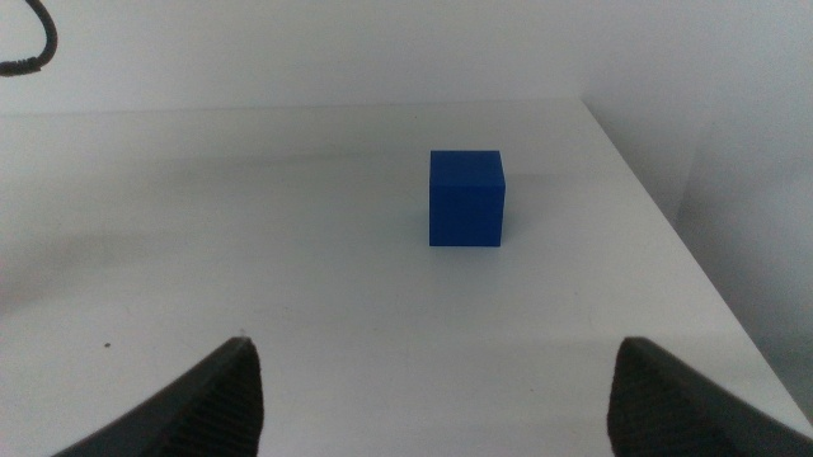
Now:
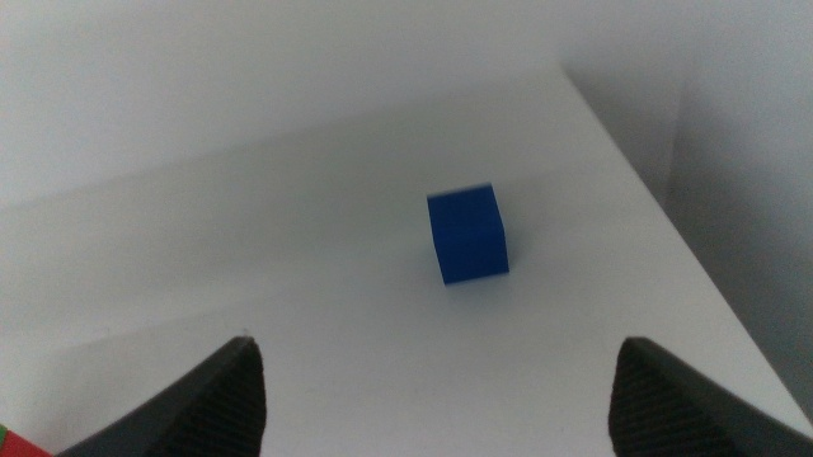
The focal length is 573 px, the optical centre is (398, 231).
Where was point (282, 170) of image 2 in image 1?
[285, 132]
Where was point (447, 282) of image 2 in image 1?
[433, 244]
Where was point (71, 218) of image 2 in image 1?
[57, 133]
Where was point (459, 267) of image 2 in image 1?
[448, 230]
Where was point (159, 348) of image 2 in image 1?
[106, 249]
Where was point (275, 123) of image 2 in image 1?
[289, 92]
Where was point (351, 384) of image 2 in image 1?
[306, 312]
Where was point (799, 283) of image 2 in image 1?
[794, 357]
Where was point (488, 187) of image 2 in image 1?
[496, 152]
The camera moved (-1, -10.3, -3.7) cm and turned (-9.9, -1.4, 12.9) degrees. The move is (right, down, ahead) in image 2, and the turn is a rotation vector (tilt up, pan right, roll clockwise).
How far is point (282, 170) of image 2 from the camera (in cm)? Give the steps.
In image 1: (285, 132)
Lens distortion: small
Without the rotation = (285, 132) rotated by (9.9, 1.4, -12.9) degrees = (264, 55)
Parallax in y = 55 − 170 = -115 px
Pixels from centre = 55 − 231 = -176 px
Depth = (focal length × move down − pixels from centre × move ahead) ÷ parallax = (573 × (-10.3) − (-176) × (-3.7)) ÷ (-115) = (-5901.9 − 651.2) ÷ (-115) = -6553.1 ÷ (-115) = 57.0 cm
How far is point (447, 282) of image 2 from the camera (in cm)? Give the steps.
In image 1: (433, 244)
Lens distortion: small
Without the rotation = (433, 244) rotated by (9.9, 1.4, -12.9) degrees = (438, 135)
Parallax in y = 135 − 282 = -147 px
Pixels from centre = 135 − 231 = -96 px
Depth = (focal length × move down − pixels from centre × move ahead) ÷ parallax = (573 × (-10.3) − (-96) × (-3.7)) ÷ (-147) = (-5901.9 − 355.2) ÷ (-147) = -6257.1 ÷ (-147) = 42.6 cm
